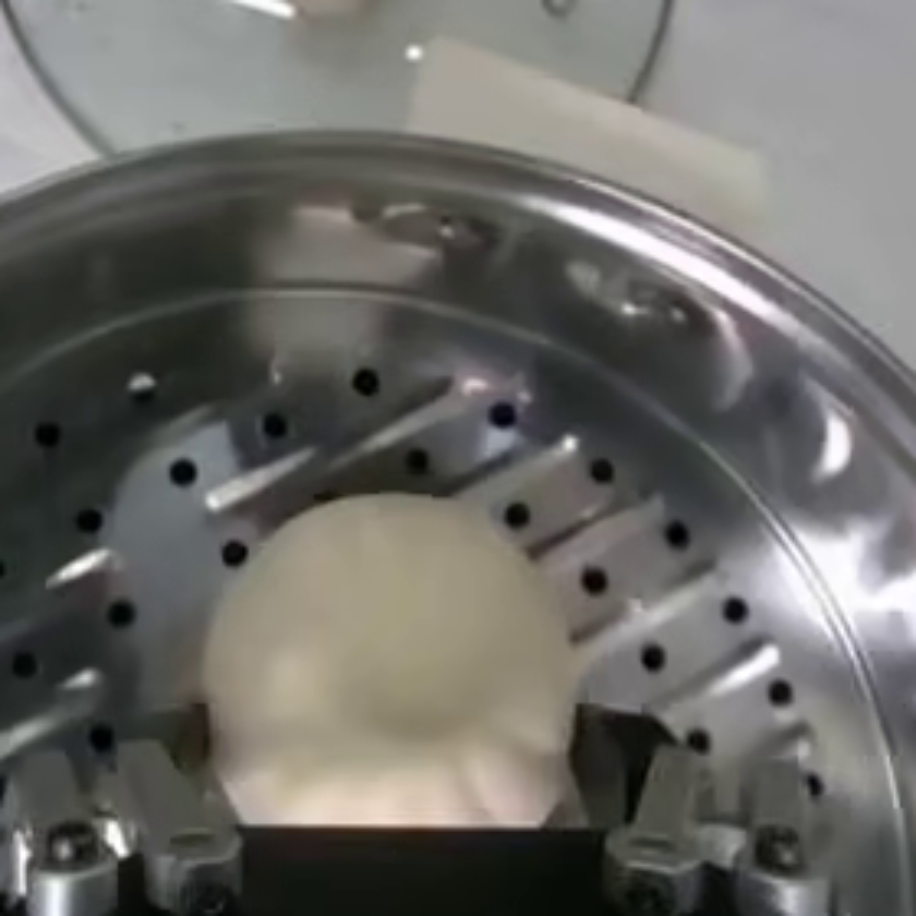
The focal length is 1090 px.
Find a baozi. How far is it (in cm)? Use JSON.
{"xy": [374, 659], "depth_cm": 22.7}
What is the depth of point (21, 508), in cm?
25.5
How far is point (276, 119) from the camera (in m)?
0.433
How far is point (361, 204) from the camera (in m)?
0.212
